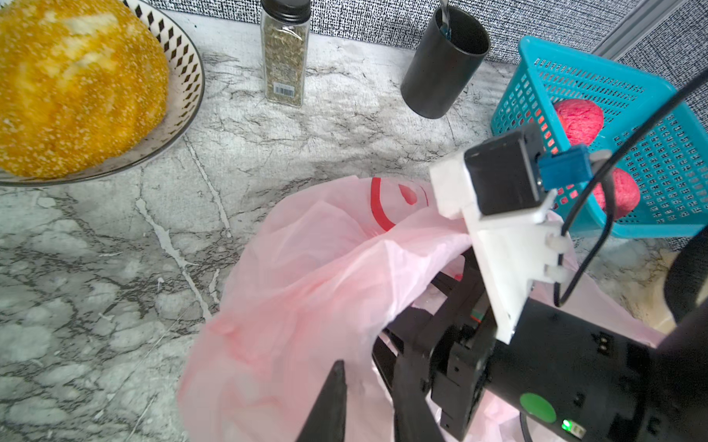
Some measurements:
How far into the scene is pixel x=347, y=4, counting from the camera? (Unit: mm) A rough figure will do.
Approx. 378 millimeters
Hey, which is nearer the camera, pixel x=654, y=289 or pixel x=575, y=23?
Pixel x=654, y=289
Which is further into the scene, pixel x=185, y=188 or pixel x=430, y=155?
Pixel x=430, y=155
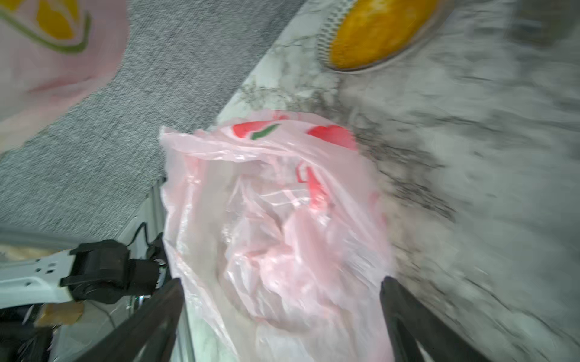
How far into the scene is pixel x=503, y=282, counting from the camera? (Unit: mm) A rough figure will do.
Approx. 172 millimeters
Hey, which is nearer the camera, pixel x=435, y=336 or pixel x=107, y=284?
Pixel x=435, y=336
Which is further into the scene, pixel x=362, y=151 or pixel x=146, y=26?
Pixel x=146, y=26
